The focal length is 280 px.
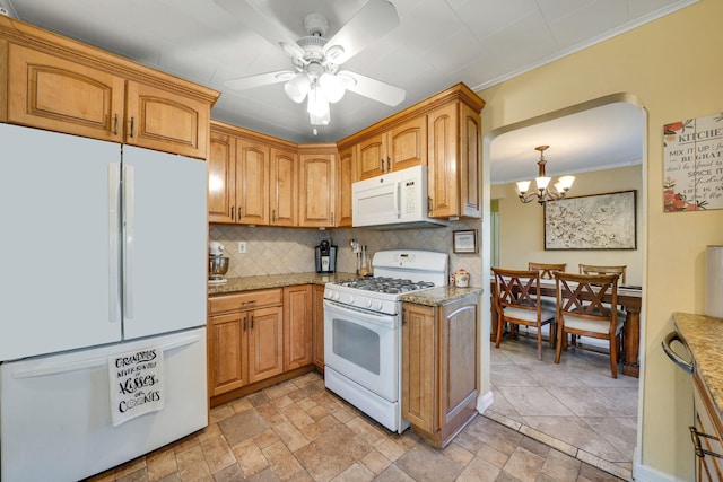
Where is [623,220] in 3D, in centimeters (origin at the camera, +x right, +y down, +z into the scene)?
(379, -29, 406)

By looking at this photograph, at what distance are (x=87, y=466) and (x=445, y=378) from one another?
1981 mm

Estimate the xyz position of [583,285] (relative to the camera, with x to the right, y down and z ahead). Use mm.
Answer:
(2172, 431, 2742)

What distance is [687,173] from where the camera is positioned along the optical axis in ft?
4.47

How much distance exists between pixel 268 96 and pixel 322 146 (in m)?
0.73

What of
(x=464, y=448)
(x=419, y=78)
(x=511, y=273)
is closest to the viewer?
(x=464, y=448)

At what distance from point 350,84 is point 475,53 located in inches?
34.1

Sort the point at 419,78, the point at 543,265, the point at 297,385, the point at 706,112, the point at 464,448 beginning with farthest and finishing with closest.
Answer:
the point at 543,265, the point at 297,385, the point at 419,78, the point at 464,448, the point at 706,112

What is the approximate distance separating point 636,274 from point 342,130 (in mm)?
4497

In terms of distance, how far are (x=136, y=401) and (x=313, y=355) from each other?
54.6 inches

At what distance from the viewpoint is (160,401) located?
162 centimetres

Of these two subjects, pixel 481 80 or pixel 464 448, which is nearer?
pixel 464 448

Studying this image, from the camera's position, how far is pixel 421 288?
7.01 feet

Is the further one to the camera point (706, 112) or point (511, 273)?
point (511, 273)

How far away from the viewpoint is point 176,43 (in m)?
1.67

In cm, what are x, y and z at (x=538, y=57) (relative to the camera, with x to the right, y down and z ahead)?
(112, -117, 178)

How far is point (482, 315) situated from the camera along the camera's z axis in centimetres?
211

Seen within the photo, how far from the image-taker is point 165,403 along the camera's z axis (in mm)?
1663

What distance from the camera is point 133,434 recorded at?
157 centimetres

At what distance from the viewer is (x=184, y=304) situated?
5.67 ft

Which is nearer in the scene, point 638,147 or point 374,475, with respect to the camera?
point 374,475

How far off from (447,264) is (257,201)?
1809 mm

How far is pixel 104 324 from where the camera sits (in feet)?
4.85
